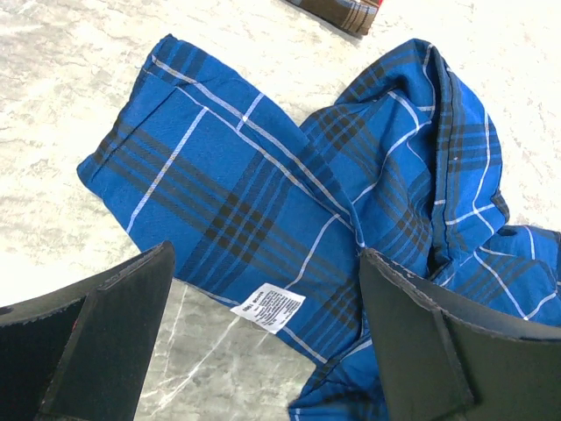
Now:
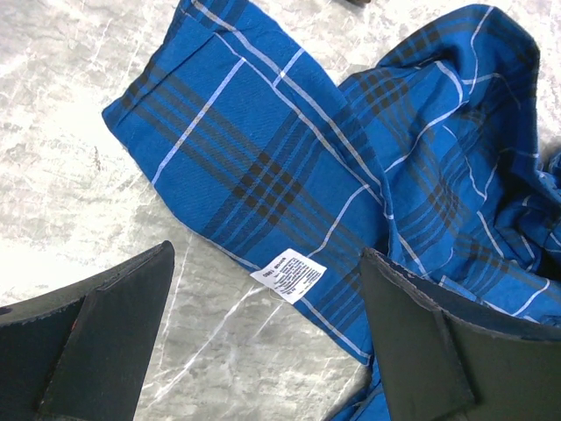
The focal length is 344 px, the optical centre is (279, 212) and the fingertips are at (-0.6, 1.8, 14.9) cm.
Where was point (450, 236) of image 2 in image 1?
[424, 259]
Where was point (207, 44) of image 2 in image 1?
[170, 97]
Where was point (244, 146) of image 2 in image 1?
[213, 189]
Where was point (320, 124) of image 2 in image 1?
[286, 162]
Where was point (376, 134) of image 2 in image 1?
[342, 167]
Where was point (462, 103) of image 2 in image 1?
[420, 128]
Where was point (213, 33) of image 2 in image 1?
[175, 87]
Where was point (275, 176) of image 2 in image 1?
[245, 216]
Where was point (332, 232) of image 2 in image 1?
[307, 264]
